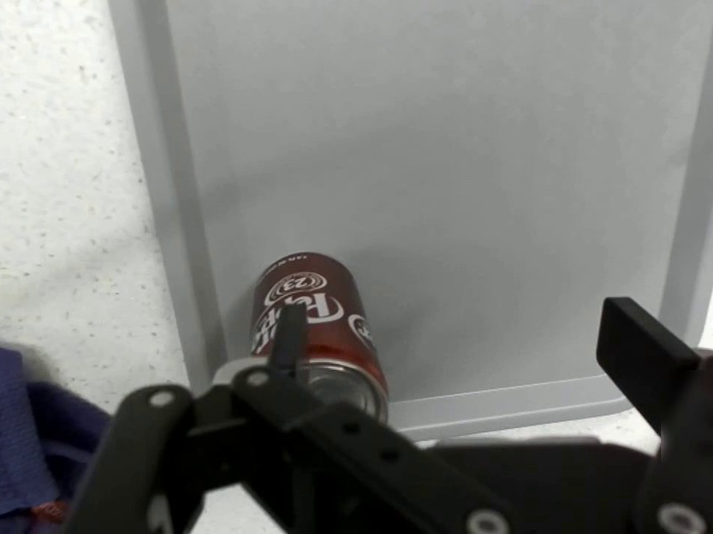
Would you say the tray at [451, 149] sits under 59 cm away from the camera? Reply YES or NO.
YES.

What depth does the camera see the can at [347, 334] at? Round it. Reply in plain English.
Relative to the camera, the can at [347, 334] sits at a depth of 22 cm.

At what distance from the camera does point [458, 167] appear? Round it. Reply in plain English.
From the viewpoint of this photo, point [458, 167] is 28 cm away.

